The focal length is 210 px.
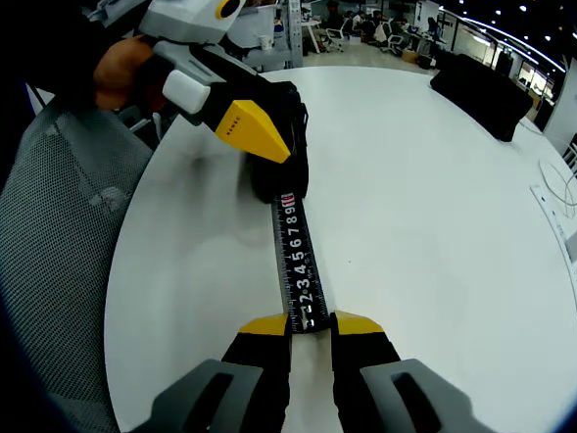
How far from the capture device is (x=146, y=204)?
0.201 metres

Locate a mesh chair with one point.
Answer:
[57,220]

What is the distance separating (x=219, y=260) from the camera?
0.152 metres

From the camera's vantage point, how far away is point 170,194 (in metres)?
0.203

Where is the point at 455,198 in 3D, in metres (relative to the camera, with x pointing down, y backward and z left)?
(-0.018, -0.157, -0.163)

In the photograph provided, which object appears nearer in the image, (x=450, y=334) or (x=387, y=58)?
(x=450, y=334)

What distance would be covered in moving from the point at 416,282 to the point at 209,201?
0.619ft

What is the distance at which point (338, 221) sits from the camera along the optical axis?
0.159 m

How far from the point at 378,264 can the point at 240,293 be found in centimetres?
9.9

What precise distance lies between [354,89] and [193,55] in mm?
279

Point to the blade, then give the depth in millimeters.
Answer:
[298,269], 127 millimeters

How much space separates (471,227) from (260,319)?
19.1cm

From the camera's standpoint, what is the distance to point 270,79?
36.9 cm

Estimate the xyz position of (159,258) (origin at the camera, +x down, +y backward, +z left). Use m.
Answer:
(0.037, -0.159, 0.117)

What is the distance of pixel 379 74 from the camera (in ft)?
1.179

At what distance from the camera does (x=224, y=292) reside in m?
0.137

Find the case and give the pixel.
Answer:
[281, 168]

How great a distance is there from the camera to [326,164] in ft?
0.646

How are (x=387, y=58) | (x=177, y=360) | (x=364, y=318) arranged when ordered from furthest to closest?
(x=387, y=58), (x=177, y=360), (x=364, y=318)

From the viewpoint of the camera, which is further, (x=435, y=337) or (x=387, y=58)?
(x=387, y=58)
